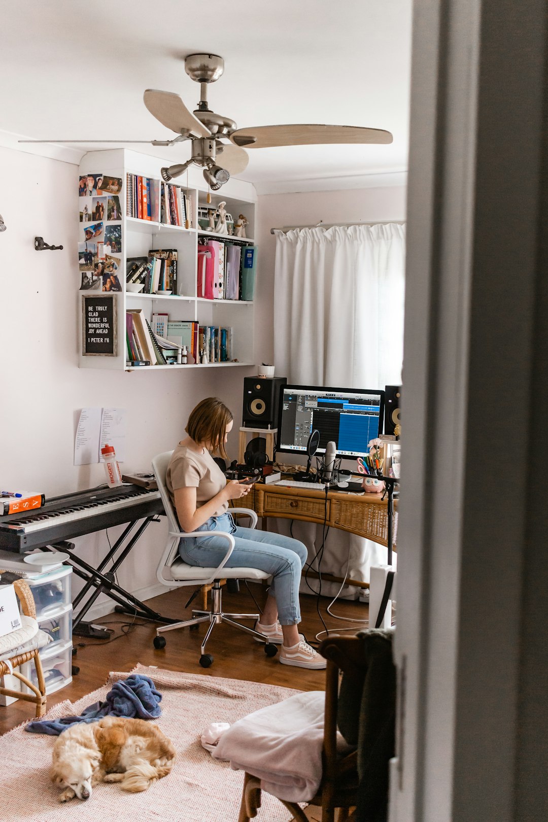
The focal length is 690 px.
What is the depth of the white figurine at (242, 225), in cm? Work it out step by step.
Opposite edges: (242, 214), (238, 237)
Physical size across the line of sight ≈ 14.7 cm
Size in pixels = √((242 − 238)² + (237 − 214)²) = 23 px
Depth = focal length × physical size ÷ size in pixels = 690 × 14.7 ÷ 23 = 441.0 cm
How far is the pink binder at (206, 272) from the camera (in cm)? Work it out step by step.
Opposite edges: (206, 245), (205, 298)
Physical size across the line of sight ≈ 31.8 cm
Size in pixels = √((206 − 205)² + (298 − 245)²) = 53 px
Depth = focal length × physical size ÷ size in pixels = 690 × 31.8 ÷ 53 = 414.0 cm
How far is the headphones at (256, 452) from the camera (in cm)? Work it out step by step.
Opposite edges: (257, 436), (257, 469)
Physical size across the line of sight ≈ 18.9 cm
Size in pixels = 469 − 436 = 33 px
Depth = focal length × physical size ÷ size in pixels = 690 × 18.9 ÷ 33 = 395.2 cm
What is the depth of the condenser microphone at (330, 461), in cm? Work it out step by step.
Opposite edges: (332, 441), (326, 482)
Physical size across the line of sight ≈ 23.6 cm
Size in pixels = √((332 − 326)² + (482 − 441)²) = 41 px
Depth = focal length × physical size ÷ size in pixels = 690 × 23.6 ÷ 41 = 397.2 cm
